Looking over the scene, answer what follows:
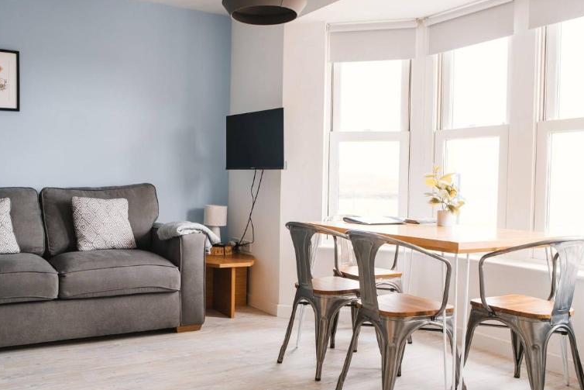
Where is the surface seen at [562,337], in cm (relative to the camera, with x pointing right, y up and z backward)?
(132, -70, -278)

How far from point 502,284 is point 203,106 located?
9.38 feet

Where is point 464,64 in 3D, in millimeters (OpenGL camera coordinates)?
(1235, 937, -4059)

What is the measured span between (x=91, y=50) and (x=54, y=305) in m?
2.19

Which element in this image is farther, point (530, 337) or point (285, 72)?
point (285, 72)

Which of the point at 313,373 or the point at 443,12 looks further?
the point at 443,12

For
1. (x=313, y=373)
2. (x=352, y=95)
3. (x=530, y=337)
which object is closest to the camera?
(x=530, y=337)

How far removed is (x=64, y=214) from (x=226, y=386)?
2.04 meters

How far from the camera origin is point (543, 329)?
2507mm

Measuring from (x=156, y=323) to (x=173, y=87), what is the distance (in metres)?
2.15

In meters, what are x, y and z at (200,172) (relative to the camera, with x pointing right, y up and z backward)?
(-0.82, 0.20, -4.90)

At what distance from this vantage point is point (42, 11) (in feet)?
13.8

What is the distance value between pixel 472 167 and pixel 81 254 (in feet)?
9.14

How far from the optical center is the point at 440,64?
165 inches

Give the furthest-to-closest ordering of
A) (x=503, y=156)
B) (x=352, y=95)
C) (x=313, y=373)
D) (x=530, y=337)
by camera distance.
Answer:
1. (x=352, y=95)
2. (x=503, y=156)
3. (x=313, y=373)
4. (x=530, y=337)

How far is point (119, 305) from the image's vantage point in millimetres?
3499

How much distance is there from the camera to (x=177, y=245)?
12.3ft

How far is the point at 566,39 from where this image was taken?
3465 mm

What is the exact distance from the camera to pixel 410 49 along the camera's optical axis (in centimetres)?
427

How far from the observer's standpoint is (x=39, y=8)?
4188 millimetres

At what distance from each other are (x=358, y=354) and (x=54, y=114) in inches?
116

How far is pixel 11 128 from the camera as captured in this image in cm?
408

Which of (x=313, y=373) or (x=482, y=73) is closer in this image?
(x=313, y=373)
